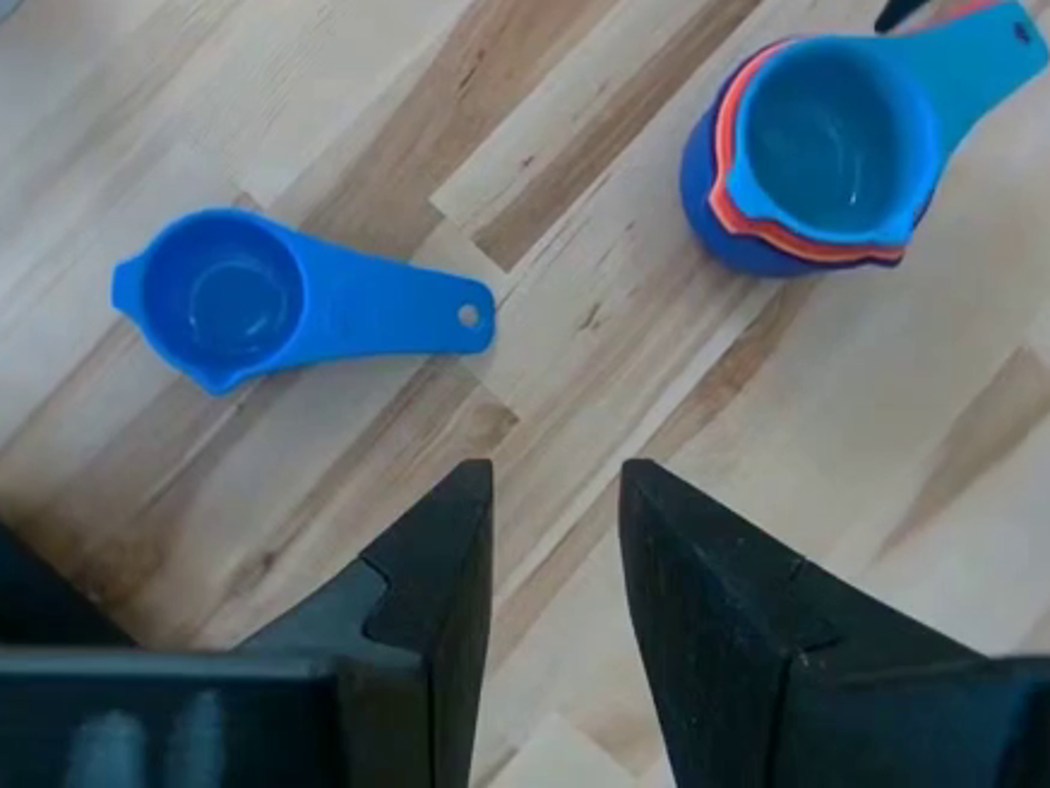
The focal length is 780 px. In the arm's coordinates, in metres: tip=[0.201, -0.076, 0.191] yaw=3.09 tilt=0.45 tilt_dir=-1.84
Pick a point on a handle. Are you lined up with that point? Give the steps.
Handle: pixel (385, 308)
Where the gripper would land: (470, 453)
Offset right in the picture ~ -0.034 m
Offset up in the picture ~ 0.054 m
Picture right, in the arm's axes = (cos(yaw), sin(yaw)) = (cos(3.09), sin(3.09)) = (-0.999, 0.052)
Picture up, in the arm's axes = (-sin(yaw), cos(yaw)) = (-0.052, -0.999)
Move = offset right * picture right + offset up * picture up = -0.034 * (-0.999, 0.052) + 0.054 * (-0.052, -0.999) = (0.031, -0.056) m
Target = tip + move = (0.201, -0.076) + (0.031, -0.056) = (0.232, -0.132) m
Distance to move = sqrt(0.031**2 + (-0.056)**2) = 0.064 m
Lined up (within 0.02 m)? 0.064 >= 0.02, so no
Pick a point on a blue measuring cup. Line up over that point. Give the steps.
Blue measuring cup: pixel (861, 114)
Where the gripper would land: (470, 453)
Offset right in the picture ~ 0.142 m
Offset up in the picture ~ 0.126 m
Picture right, in the arm's axes = (cos(yaw), sin(yaw)) = (cos(3.09), sin(3.09)) = (-0.999, 0.052)
Picture up, in the arm's axes = (-sin(yaw), cos(yaw)) = (-0.052, -0.999)
Move = offset right * picture right + offset up * picture up = 0.142 * (-0.999, 0.052) + 0.126 * (-0.052, -0.999) = (-0.148, -0.118) m
Target = tip + move = (0.201, -0.076) + (-0.148, -0.118) = (0.053, -0.194) m
Distance to move = sqrt((-0.148)**2 + (-0.118)**2) = 0.189 m
Lined up to begin with (within 0.02 m)? 0.189 >= 0.02, so no
